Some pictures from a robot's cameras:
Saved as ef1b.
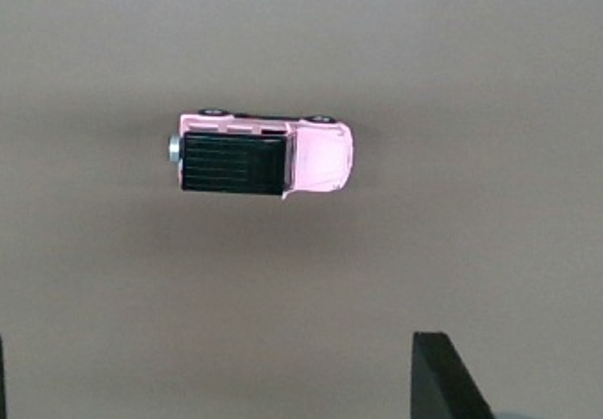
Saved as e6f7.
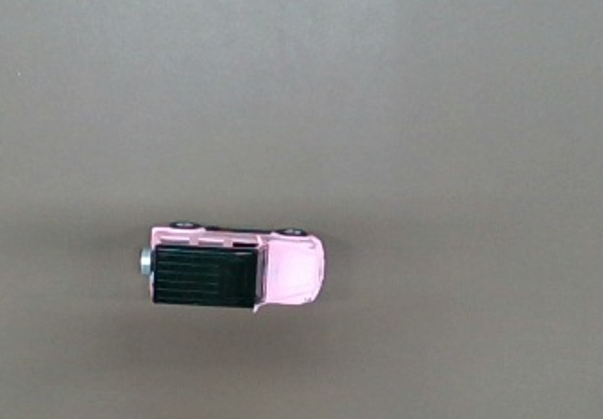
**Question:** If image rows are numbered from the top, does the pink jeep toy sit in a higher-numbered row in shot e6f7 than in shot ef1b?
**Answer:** yes

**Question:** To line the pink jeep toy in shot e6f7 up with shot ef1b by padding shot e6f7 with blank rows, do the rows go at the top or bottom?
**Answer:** bottom

